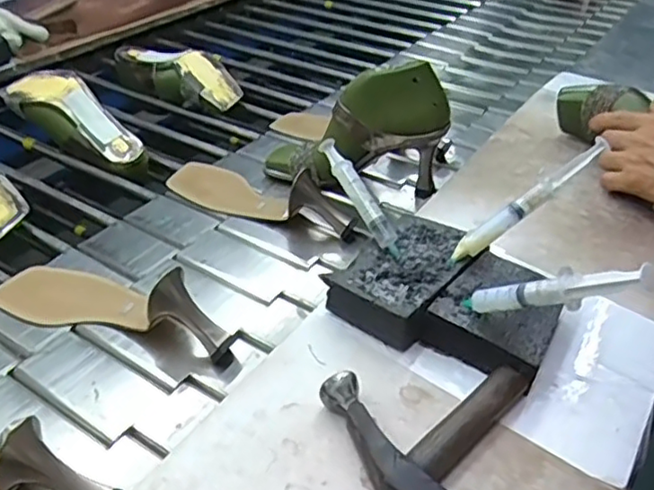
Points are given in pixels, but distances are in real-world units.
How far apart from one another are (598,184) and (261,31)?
2.669 ft

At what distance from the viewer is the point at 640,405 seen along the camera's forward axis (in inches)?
18.04

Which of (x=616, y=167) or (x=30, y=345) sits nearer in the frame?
(x=30, y=345)

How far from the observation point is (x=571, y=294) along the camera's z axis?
402 millimetres

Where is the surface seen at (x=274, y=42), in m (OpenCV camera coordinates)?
(-0.099, -0.382, 1.219)

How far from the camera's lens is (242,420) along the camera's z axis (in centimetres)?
43.3

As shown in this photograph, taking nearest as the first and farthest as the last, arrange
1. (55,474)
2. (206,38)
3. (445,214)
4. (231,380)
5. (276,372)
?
(55,474) → (276,372) → (231,380) → (445,214) → (206,38)

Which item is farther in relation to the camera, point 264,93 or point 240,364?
point 264,93

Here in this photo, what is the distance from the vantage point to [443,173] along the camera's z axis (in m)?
0.83

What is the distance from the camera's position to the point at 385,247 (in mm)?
536

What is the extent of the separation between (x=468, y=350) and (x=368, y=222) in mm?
138

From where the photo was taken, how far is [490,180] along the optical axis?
699 millimetres

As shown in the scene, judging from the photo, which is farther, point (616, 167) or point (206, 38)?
point (206, 38)

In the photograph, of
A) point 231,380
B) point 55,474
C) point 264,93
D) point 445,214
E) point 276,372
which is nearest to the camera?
point 55,474

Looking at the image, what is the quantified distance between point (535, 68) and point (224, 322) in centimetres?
80.4

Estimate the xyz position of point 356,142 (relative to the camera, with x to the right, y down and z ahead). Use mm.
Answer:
(34, -118, 743)

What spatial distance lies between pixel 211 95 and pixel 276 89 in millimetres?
140

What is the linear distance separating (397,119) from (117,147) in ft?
1.16

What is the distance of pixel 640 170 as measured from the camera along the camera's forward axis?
631 mm

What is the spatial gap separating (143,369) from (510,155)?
0.47m

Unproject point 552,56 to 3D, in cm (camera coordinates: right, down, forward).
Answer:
(41.4, -34.5, 118.4)

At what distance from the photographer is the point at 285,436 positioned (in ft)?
1.39

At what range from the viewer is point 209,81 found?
0.95 metres
